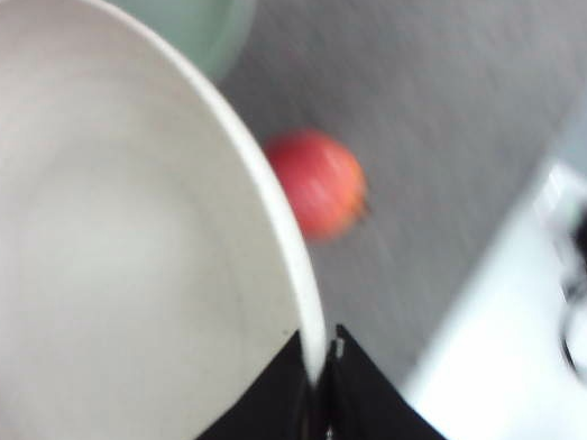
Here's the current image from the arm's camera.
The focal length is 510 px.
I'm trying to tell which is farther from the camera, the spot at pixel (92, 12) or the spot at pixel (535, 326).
the spot at pixel (535, 326)
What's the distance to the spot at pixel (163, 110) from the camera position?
0.153 m
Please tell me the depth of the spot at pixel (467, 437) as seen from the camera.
0.396 m
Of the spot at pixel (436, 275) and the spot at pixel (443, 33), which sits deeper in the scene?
the spot at pixel (443, 33)
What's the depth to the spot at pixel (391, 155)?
0.452 m
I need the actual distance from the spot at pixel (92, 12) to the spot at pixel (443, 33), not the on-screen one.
0.428 m
